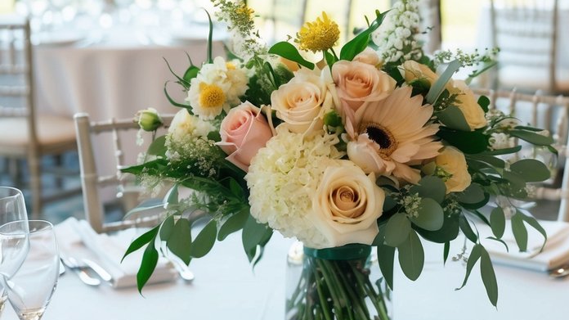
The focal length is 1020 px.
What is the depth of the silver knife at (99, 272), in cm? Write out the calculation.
Edges: (82, 281), (113, 281)
True size across the line of sight ≈ 5.0 cm
Size in the image = 113 - 82 = 31 px
Depth = focal length × true size / size in the image = 1020 × 5.0 / 31 = 164.5 cm
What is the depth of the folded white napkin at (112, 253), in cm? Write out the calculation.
Edges: (58, 247), (174, 268)
True size across the line of sight ≈ 20.1 cm
Size in the image = √((174 - 58)² + (268 - 247)²) = 118 px
Depth = focal length × true size / size in the image = 1020 × 20.1 / 118 = 173.7 cm
